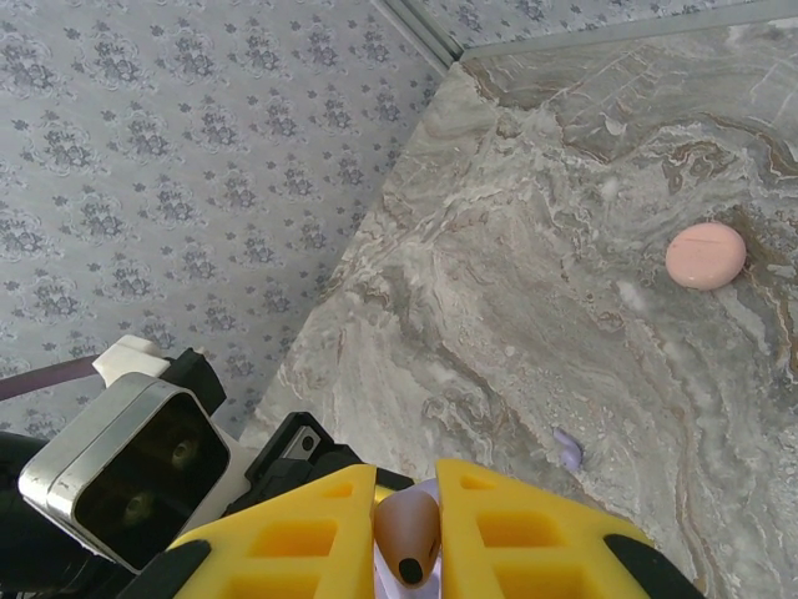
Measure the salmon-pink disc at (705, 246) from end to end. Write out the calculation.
Physical size ≈ 4.9 cm
Edge pixels: (705, 222), (705, 290)
Apparent size = 290 − 222 = 68 px
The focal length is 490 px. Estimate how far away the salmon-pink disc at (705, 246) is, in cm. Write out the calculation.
Depth = focal length × physical size ÷ apparent size = 490 × 4.9 ÷ 68 = 35.3 cm
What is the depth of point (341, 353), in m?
0.63
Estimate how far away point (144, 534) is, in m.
0.14
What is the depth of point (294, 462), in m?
0.17
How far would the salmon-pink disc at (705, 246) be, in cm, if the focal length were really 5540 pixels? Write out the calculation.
Depth = focal length × physical size ÷ apparent size = 5540 × 4.9 ÷ 68 = 399.2 cm
